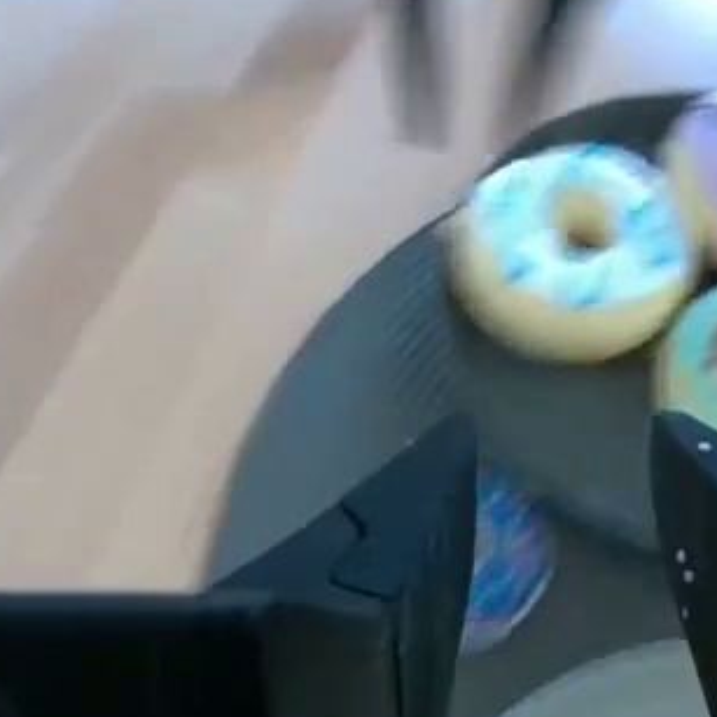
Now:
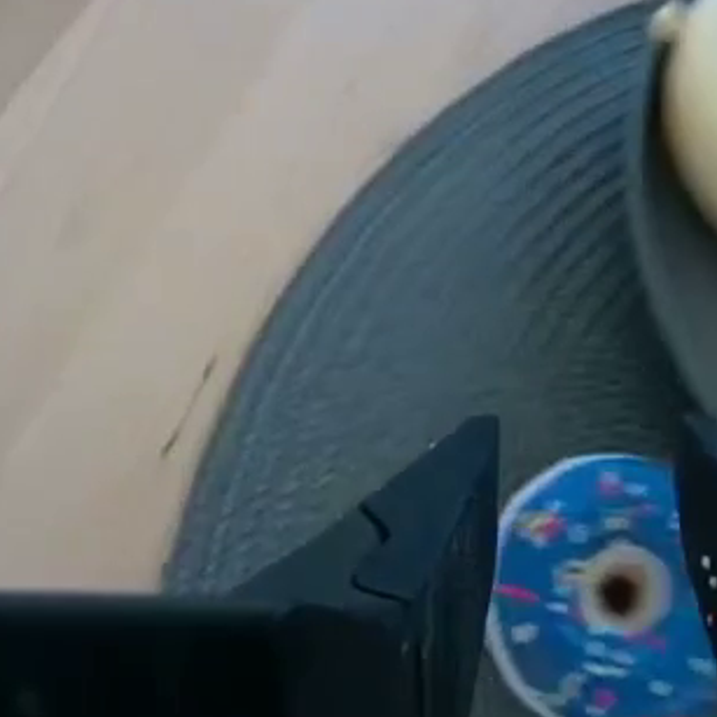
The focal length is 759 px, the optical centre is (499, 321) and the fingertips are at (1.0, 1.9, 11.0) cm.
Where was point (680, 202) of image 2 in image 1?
[470, 329]
